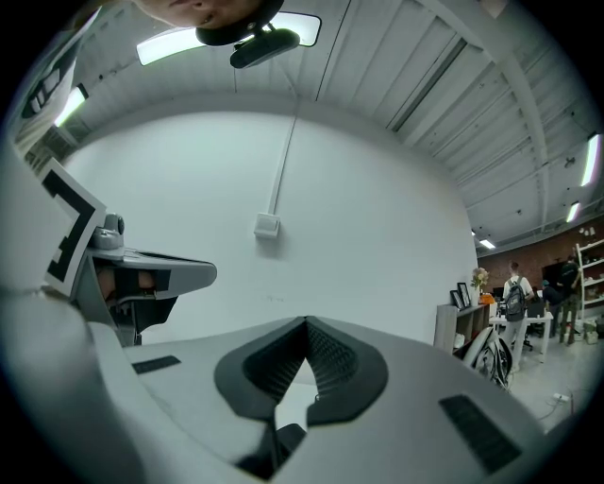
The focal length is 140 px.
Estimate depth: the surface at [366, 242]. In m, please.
The surface at [366, 242] sits about 0.607m away.

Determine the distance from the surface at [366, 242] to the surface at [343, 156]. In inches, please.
19.6in or so.

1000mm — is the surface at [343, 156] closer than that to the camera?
yes

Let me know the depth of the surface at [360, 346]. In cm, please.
It's roughly 6.2cm from the lens.

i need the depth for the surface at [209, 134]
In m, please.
Around 0.589m.

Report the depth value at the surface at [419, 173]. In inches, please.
About 33.7in.

